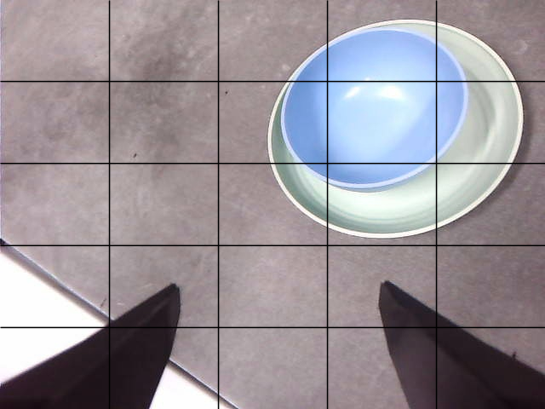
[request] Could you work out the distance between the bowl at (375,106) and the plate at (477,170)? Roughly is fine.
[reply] Around 11 cm.
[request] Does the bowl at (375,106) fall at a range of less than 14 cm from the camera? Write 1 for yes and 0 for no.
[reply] 0
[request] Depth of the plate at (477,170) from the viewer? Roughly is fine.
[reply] 30 cm or so.
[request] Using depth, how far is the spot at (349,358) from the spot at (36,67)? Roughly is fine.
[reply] 56 cm or so.
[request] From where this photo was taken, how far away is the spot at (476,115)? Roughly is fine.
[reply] Estimated at 32 cm.
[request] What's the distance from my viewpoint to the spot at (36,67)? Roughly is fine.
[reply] The spot at (36,67) sits about 54 cm away.
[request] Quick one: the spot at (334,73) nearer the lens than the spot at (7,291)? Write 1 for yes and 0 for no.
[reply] 1
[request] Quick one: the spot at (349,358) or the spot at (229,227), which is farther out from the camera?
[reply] Farther: the spot at (229,227)
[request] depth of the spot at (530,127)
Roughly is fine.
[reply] Roughly 30 cm from the viewpoint.
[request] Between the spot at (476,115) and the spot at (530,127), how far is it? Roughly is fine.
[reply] Somewhere around 4 cm.
